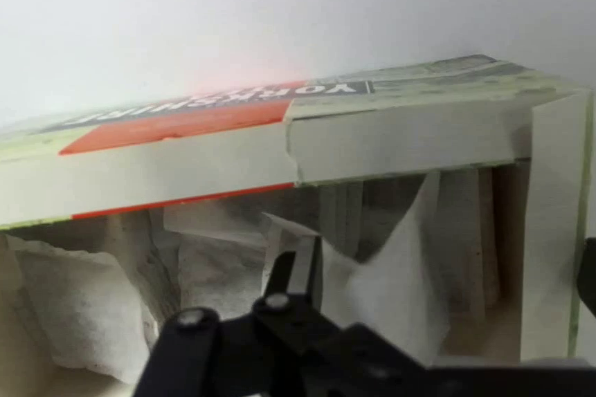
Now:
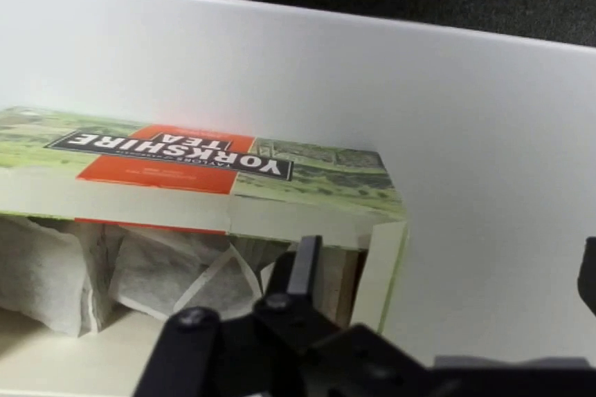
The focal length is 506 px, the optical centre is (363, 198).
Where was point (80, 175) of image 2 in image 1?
[65, 150]
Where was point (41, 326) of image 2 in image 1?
[113, 381]
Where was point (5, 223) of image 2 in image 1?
[29, 258]
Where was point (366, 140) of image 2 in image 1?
[462, 40]
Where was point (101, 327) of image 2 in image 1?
hidden
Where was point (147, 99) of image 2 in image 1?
[169, 66]
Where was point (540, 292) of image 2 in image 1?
out of view
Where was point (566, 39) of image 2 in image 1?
out of view
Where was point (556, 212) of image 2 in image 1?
out of view
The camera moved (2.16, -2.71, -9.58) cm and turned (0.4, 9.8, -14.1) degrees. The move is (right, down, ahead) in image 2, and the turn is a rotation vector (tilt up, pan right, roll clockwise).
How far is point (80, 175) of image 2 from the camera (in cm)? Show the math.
In image 1: (65, 150)
Lens distortion: small
Corrected for the turn = (65, 150) rotated by (-0.4, -9.8, 14.1) degrees = (-40, 56)
Shift in x = -40 - 80 = -120 px
Pixels from centre = -40 - 363 = -403 px
Depth = (focal length * move right - pixels from centre * move ahead) / shift = (506 * 2.16 - (-403) * (-9.58)) / (-120) = (1092.96 - 3860.74) / (-120) = -2767.78 / (-120) = 23.1 cm
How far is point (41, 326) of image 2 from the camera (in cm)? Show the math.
In image 1: (113, 381)
Lens distortion: small
Corrected for the turn = (113, 381) rotated by (-0.4, -9.8, 14.1) degrees = (-50, 321)
Shift in x = -50 - 41 = -91 px
Pixels from centre = -50 - 363 = -413 px
Depth = (focal length * move right - pixels from centre * move ahead) / shift = (506 * 2.16 - (-413) * (-9.58)) / (-91) = (1092.96 - 3956.54) / (-91) = -2863.58 / (-91) = 31.5 cm
